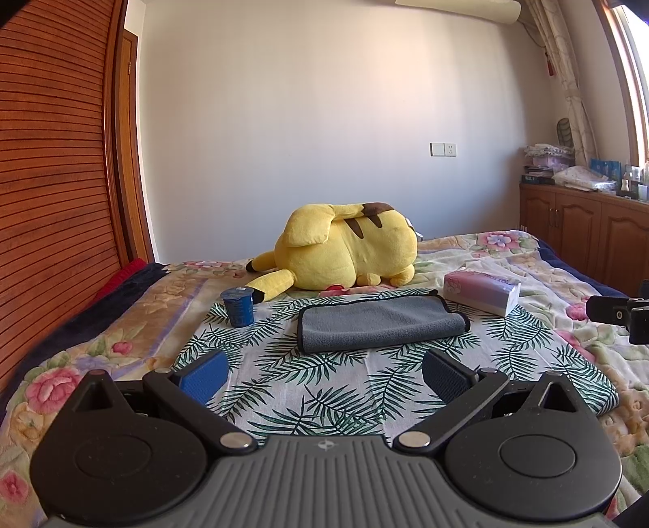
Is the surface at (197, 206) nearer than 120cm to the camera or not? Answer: No.
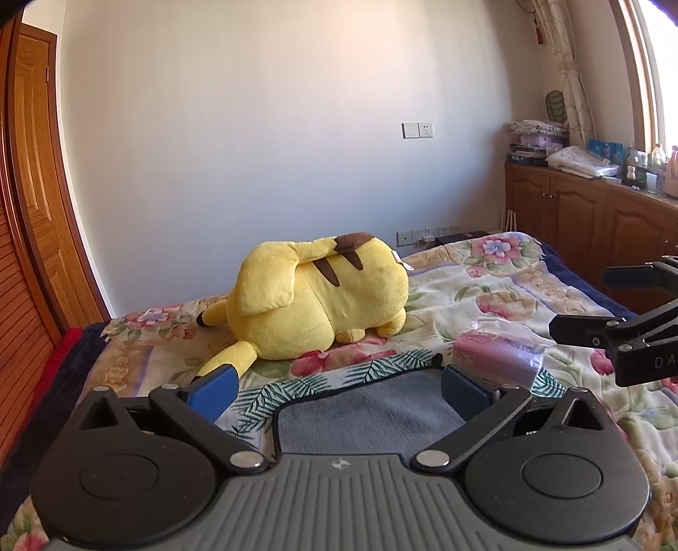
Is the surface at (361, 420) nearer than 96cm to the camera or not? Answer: Yes.
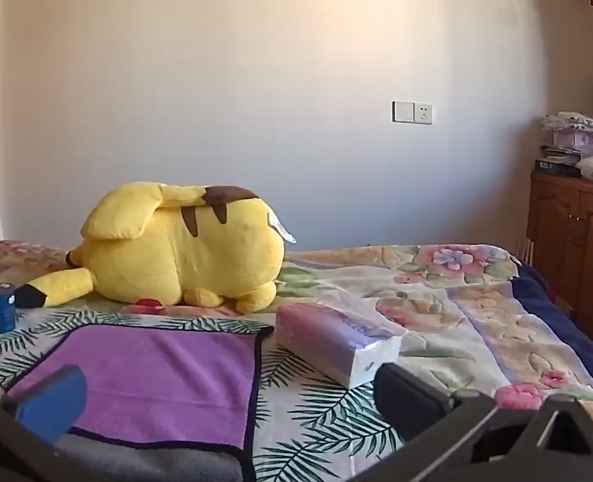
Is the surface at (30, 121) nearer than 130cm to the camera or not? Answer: No.
